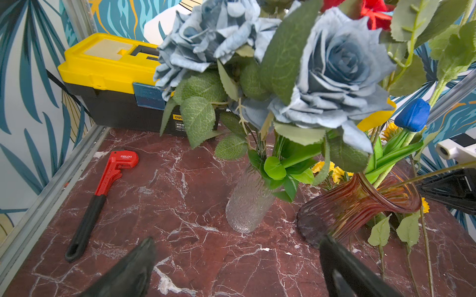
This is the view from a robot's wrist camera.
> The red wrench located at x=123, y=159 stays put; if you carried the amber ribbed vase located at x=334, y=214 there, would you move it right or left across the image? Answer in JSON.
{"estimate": "left"}
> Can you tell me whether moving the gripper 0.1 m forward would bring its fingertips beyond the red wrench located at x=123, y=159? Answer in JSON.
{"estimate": false}
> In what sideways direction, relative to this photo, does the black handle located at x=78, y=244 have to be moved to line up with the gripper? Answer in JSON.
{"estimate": "right"}
